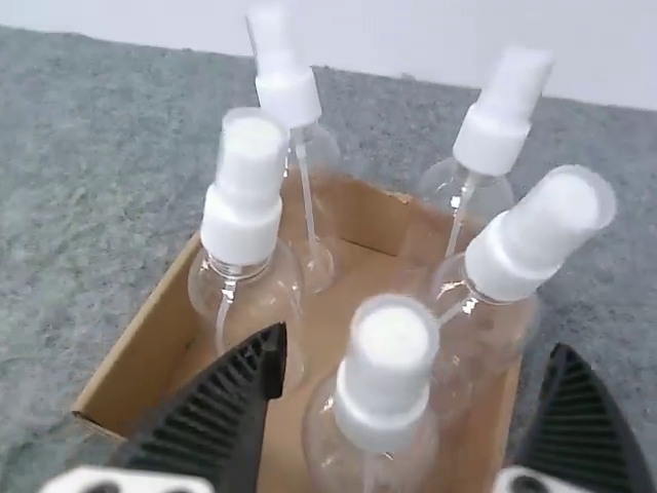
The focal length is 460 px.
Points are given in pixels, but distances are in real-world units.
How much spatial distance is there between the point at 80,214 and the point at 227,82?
184 millimetres

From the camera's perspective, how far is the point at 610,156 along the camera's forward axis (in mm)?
364

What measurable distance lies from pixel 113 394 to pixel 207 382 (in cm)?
13.4

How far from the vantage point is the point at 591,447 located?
0.257ft

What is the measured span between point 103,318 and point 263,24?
0.690 feet

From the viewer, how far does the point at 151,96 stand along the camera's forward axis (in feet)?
1.407

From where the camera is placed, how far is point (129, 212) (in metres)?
0.353

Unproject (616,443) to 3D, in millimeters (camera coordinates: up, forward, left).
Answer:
(-33, 78, -47)

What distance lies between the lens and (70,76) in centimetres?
44.2

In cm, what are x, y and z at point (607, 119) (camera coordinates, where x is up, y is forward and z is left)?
(10.7, 38.9, -22.5)

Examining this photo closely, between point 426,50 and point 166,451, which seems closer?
point 166,451

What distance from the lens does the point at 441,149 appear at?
0.402 metres

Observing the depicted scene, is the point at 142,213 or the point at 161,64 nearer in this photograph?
the point at 142,213

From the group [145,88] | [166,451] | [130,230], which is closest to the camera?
[166,451]

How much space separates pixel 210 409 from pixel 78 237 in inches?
11.47

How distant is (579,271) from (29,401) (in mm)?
336

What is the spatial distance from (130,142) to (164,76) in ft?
0.299

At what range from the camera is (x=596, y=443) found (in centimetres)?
7.9

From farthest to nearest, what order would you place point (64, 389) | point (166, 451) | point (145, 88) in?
point (145, 88)
point (64, 389)
point (166, 451)

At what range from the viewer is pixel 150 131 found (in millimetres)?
401

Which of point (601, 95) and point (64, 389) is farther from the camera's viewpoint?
point (601, 95)

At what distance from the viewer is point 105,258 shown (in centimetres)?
32.9

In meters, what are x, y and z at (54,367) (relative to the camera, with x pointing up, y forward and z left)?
(-0.071, 0.275, 0.168)
